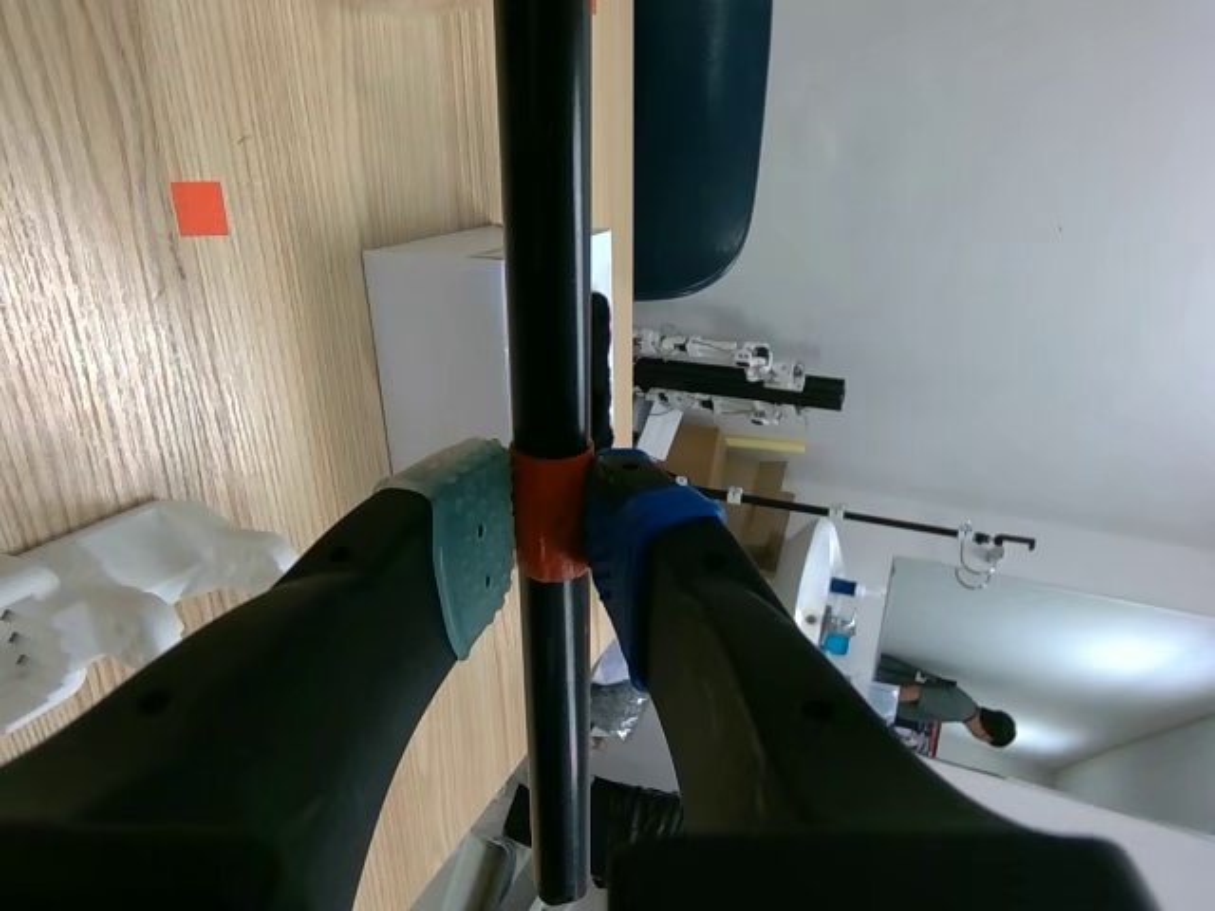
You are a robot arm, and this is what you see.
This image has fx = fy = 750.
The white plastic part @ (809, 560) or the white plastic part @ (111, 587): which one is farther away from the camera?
The white plastic part @ (809, 560) is more distant.
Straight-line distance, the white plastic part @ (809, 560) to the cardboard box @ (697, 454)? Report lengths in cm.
That's roughly 43.3 centimeters.
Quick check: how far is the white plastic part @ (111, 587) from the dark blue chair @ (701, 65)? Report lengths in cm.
It's about 55.7 centimeters.
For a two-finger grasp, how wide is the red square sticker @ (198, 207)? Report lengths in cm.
About 1.6 centimeters across.
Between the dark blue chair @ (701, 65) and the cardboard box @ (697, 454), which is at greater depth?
The cardboard box is further.
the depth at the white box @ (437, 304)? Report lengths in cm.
That's 32.7 centimeters.
